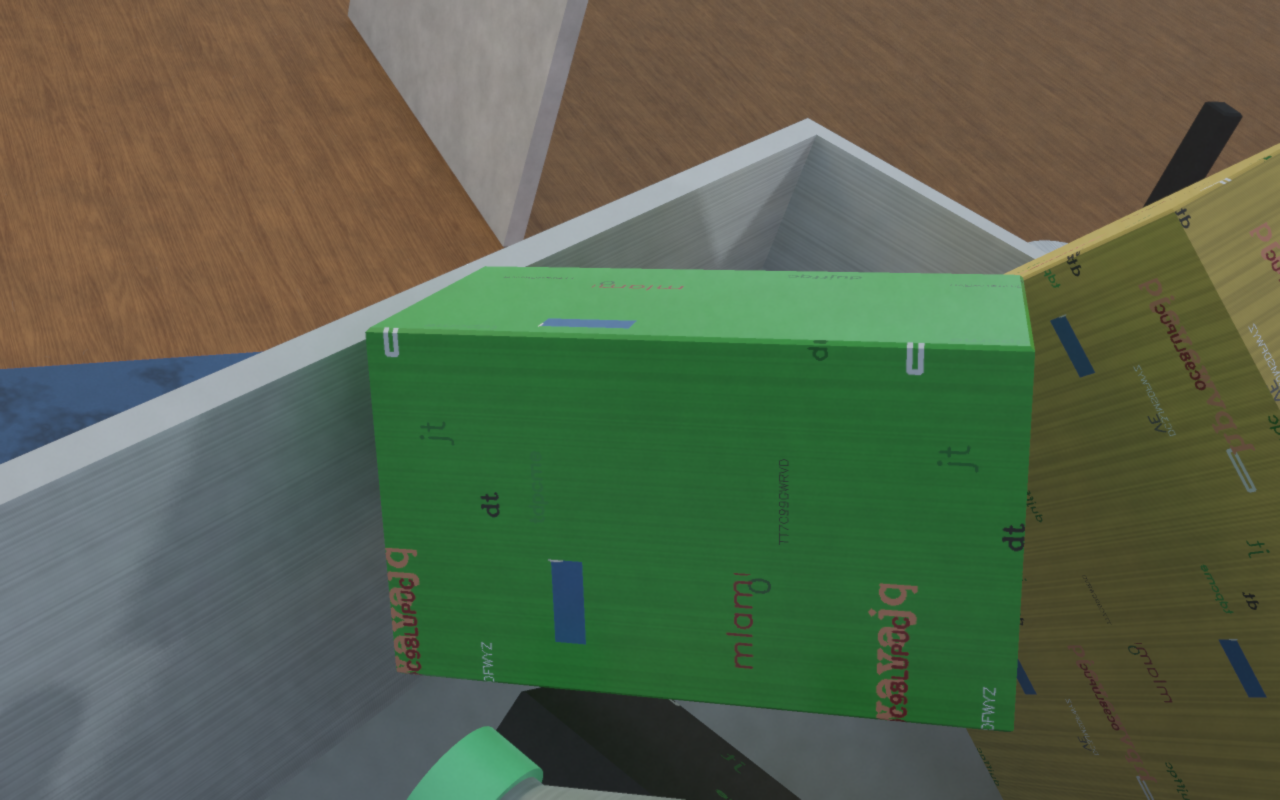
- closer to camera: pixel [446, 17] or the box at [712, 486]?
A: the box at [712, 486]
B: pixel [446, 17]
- A: the box at [712, 486]
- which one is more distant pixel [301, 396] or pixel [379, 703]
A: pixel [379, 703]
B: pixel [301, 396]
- A: pixel [379, 703]
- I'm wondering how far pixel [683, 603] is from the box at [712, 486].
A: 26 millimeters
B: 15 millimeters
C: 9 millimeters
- A: 26 millimeters
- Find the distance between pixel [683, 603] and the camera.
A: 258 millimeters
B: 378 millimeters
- A: 258 millimeters
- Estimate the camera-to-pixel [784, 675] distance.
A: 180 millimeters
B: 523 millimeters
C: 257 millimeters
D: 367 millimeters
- C: 257 millimeters
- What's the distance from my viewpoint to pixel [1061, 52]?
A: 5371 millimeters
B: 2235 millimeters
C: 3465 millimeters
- C: 3465 millimeters
